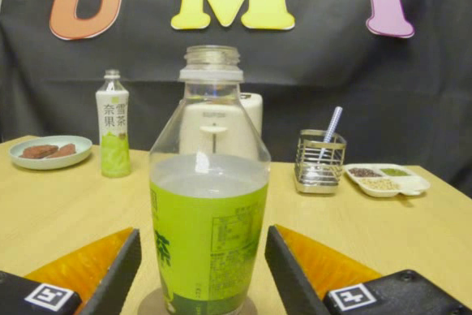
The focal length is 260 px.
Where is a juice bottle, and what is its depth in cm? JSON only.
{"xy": [209, 213], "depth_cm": 11.3}
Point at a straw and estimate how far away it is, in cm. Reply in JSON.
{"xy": [334, 122], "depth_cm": 44.9}
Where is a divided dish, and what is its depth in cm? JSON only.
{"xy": [388, 179], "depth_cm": 39.9}
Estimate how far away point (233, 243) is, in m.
0.12
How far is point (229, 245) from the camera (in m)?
0.12
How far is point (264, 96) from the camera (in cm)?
64.1
